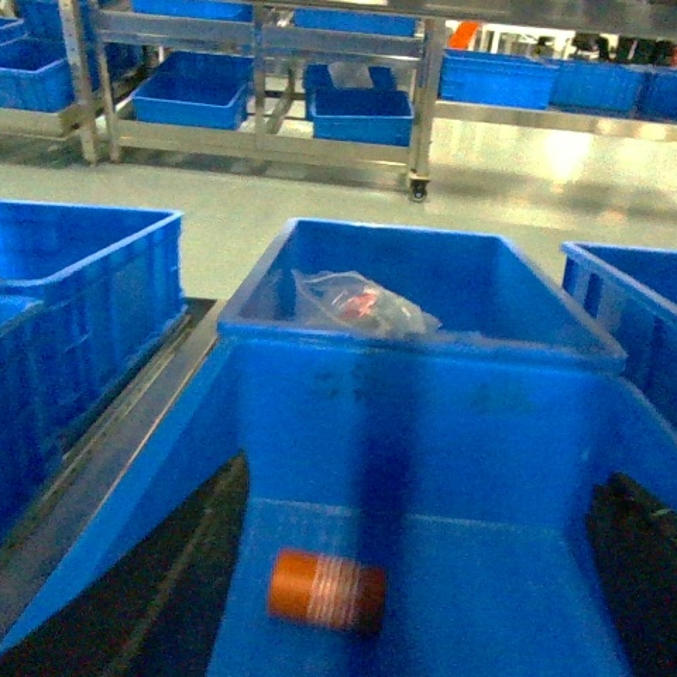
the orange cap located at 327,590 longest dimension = 3 in
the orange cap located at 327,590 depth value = 16 in
